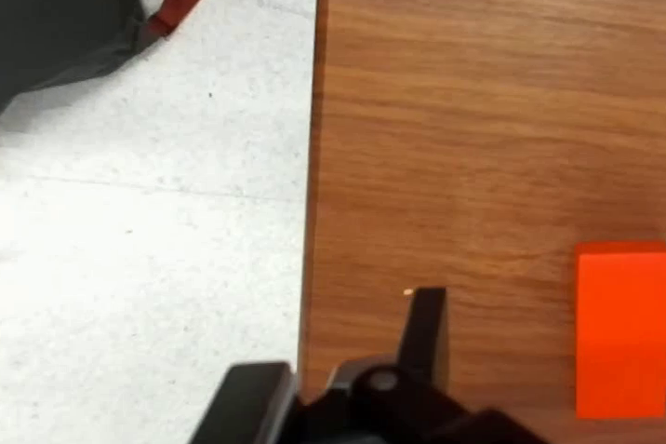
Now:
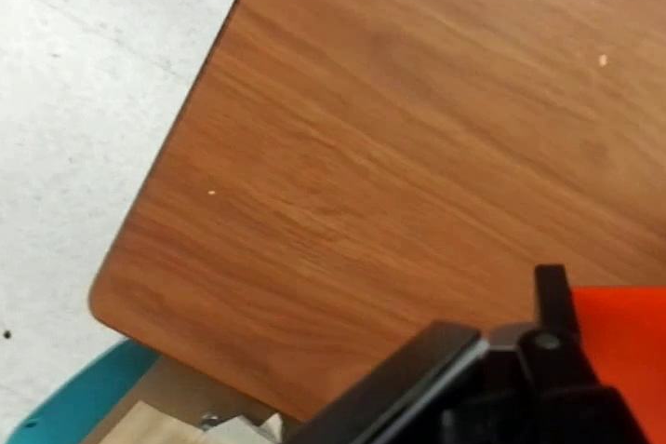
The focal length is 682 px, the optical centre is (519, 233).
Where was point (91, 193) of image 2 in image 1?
[220, 354]
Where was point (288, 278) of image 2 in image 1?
[573, 374]
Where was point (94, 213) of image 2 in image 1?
hidden
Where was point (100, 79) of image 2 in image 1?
[181, 235]
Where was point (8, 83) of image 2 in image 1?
[98, 279]
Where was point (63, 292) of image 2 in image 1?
out of view
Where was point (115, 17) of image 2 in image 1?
[169, 166]
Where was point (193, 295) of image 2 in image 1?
out of view
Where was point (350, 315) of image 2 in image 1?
out of view
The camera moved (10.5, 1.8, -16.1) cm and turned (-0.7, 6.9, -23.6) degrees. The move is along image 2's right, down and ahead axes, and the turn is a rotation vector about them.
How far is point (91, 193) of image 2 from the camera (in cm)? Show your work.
In image 1: (220, 354)
Lens distortion: small
Corrected for the turn = (220, 354) rotated by (0.7, -6.9, 23.6) degrees = (95, 198)
Shift in y = 198 - 193 = 5 px, too small to triangulate
Estimated depth ≈ 111.9 cm
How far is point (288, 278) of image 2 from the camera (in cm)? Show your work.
In image 1: (573, 374)
Lens distortion: small
Corrected for the turn = (573, 374) rotated by (0.7, -6.9, 23.6) degrees = (434, 359)
Shift in x = 434 - 288 = 146 px
Pixels from centre = 434 - 519 = -85 px
Depth = (focal length · move right - pixels from centre · move ahead) / shift = (682 · 10.5 - (-85) · (-16.1)) / 146 = (7161 - 1368.5) / 146 = 5792.5 / 146 = 39.7 cm
